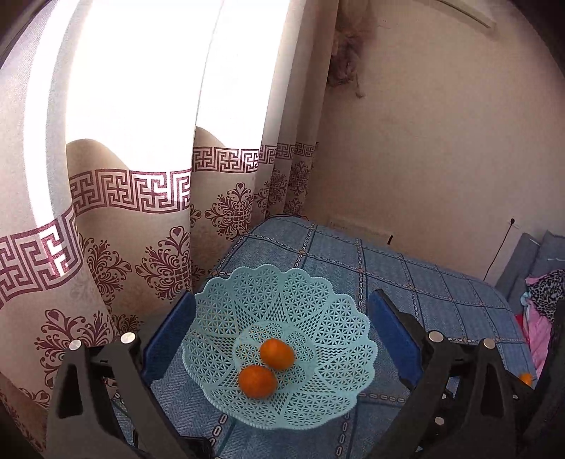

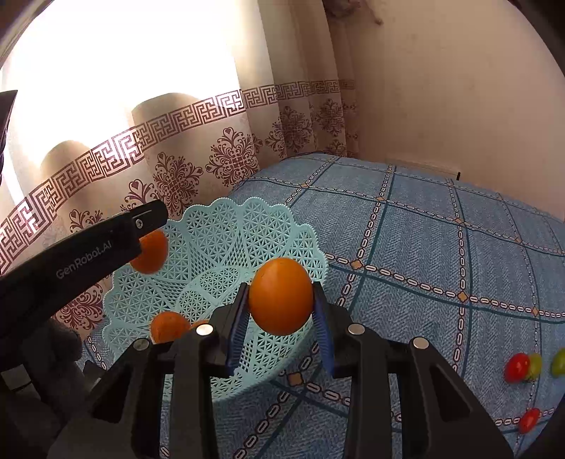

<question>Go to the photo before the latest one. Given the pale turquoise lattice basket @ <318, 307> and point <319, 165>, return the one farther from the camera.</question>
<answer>Point <319, 165>.</answer>
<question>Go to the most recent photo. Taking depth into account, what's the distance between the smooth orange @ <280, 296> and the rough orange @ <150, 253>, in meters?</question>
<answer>0.105 metres.</answer>
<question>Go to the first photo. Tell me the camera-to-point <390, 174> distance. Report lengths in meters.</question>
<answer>1.103 metres.</answer>
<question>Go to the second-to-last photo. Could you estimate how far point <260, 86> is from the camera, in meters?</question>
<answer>0.374 metres.</answer>
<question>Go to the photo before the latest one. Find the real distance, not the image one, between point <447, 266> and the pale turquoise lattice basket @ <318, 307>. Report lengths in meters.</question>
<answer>1.422 metres.</answer>
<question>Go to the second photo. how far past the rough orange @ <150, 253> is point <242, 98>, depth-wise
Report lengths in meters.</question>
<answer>0.229 metres.</answer>
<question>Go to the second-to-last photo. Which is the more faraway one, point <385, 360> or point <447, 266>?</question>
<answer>Point <447, 266>.</answer>
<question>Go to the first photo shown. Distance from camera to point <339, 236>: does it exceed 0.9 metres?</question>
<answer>No.</answer>
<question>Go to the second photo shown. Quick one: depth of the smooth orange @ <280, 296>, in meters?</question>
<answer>0.102 metres.</answer>
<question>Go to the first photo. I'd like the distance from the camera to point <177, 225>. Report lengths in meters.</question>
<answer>0.247 metres.</answer>
